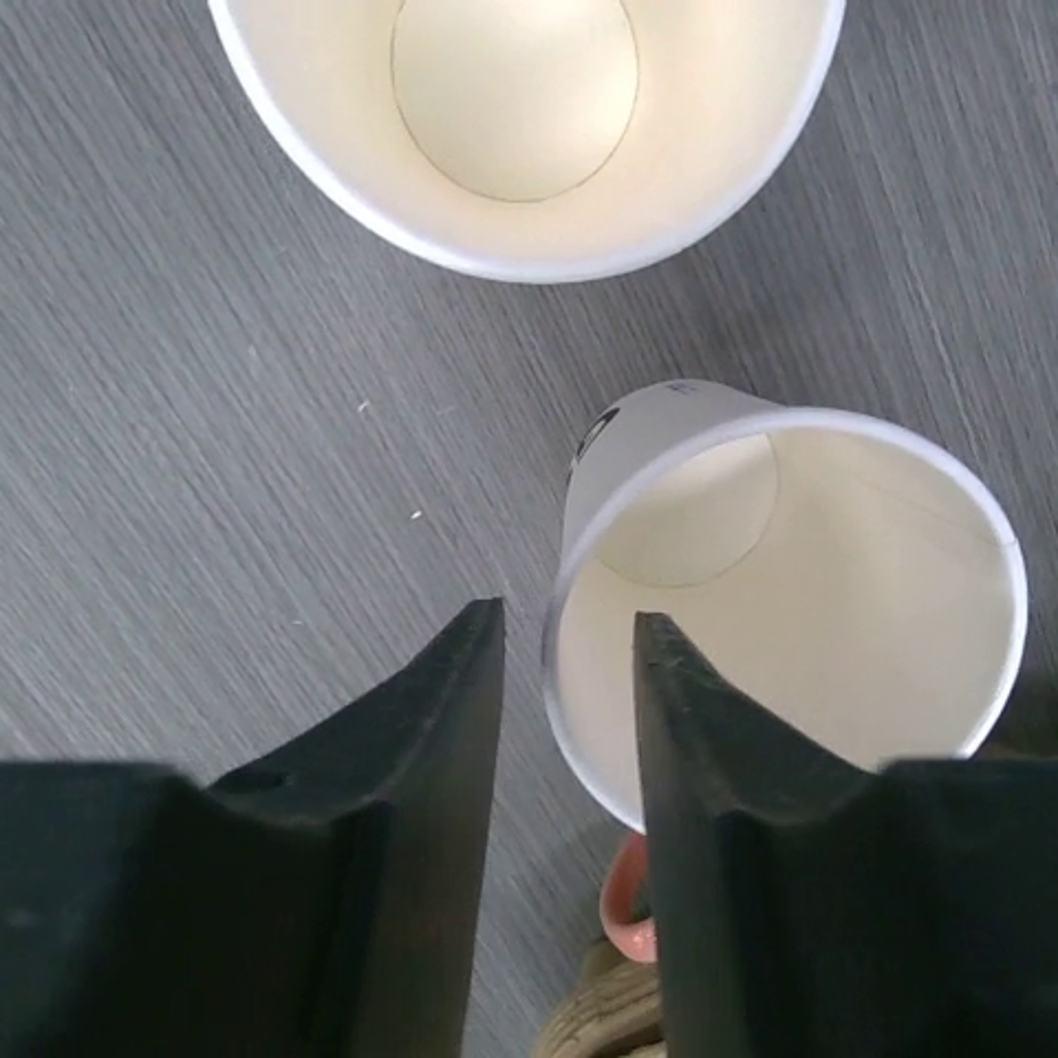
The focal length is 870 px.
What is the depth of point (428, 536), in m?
0.255
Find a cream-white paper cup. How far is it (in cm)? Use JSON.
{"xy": [525, 142], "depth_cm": 21.7}
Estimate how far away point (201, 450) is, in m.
0.240
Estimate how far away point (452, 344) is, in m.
0.237
